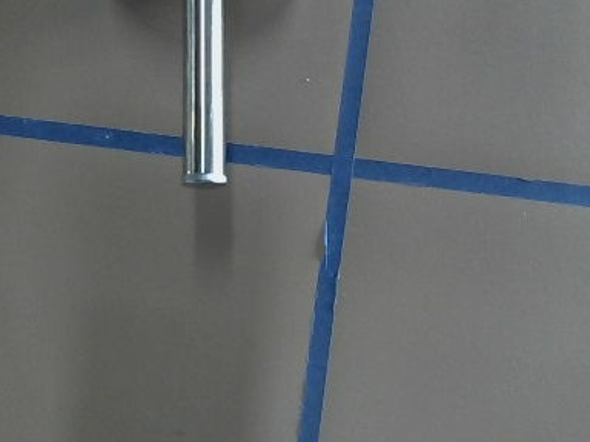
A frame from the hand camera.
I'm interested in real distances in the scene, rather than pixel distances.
Prompt: How far does point column 260, row 412 sit from point column 139, row 186?
Response: 12.5 centimeters

Prompt: What distance separates point column 191, row 436 from point column 581, row 9?
Response: 28.4 centimeters

Prompt: From where this photo was taken, how far away is point column 139, row 186?
Response: 35.4 centimeters

